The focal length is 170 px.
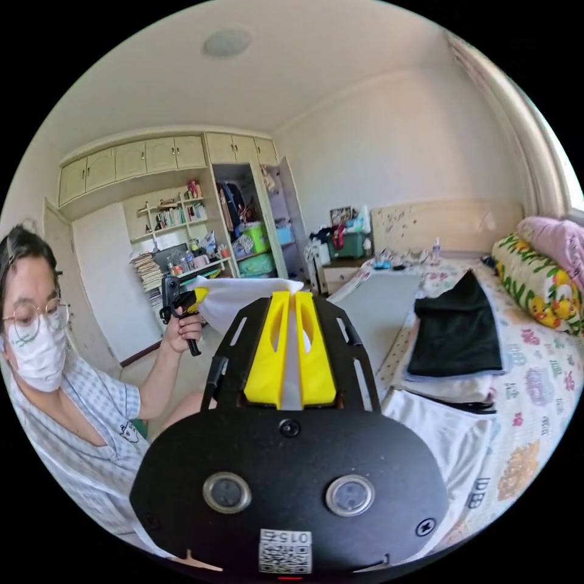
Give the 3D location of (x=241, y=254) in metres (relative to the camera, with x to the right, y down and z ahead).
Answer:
(-1.101, -0.930, 3.339)

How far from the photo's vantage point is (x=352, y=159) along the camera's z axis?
2.50 m

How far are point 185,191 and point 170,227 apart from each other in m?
1.00

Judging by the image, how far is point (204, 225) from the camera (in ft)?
10.92

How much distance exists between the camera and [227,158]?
2.65 m

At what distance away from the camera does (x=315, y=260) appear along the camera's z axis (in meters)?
3.21

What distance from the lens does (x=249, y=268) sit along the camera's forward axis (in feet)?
11.48

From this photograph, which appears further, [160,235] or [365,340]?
[160,235]

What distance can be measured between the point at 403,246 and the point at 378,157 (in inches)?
65.87

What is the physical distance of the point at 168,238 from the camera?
9.330 ft

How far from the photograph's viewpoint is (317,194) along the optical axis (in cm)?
329.1

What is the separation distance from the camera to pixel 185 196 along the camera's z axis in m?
2.90

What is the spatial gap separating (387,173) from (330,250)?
180.2 cm

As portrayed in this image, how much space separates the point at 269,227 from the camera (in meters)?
3.49

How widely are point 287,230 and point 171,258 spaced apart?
2.67 m

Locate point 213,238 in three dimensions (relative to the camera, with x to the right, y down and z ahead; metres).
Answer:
(-1.707, -1.301, 3.256)

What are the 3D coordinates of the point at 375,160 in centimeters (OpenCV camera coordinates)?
(140.8, -246.2, 227.5)

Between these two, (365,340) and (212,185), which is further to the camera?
(212,185)

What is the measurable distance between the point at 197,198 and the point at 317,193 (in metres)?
2.57

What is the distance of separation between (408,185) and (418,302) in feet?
8.97
